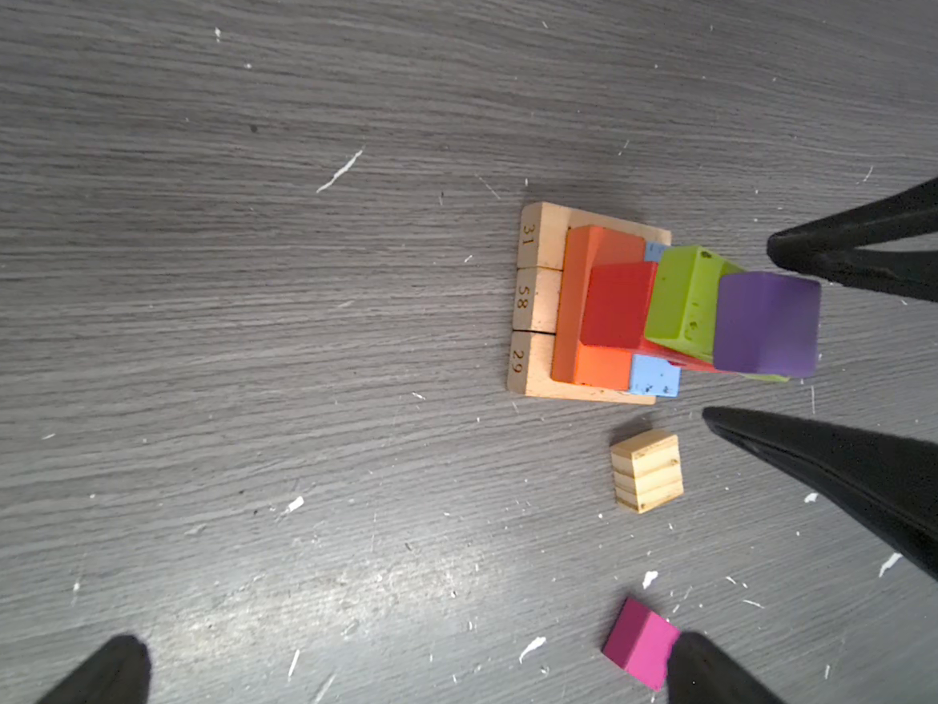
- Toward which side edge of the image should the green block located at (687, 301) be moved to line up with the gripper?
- left
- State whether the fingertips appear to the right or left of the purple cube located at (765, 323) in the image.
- left
